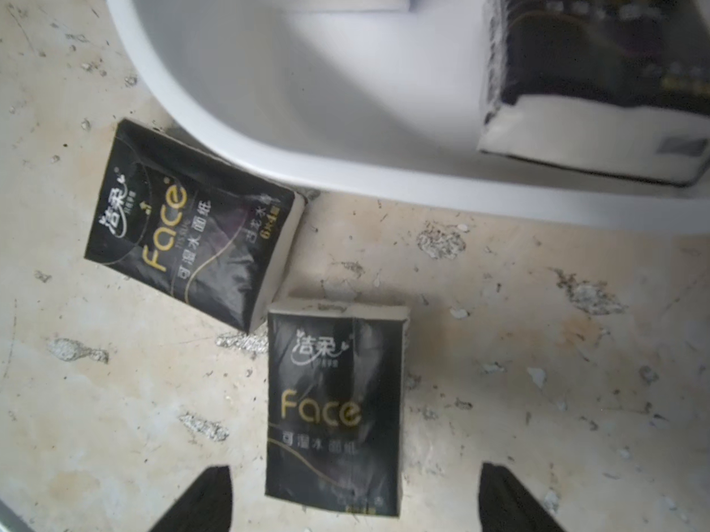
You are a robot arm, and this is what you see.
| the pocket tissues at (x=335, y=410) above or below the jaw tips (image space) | Above. |
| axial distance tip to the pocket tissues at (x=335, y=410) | 2.6 cm. |
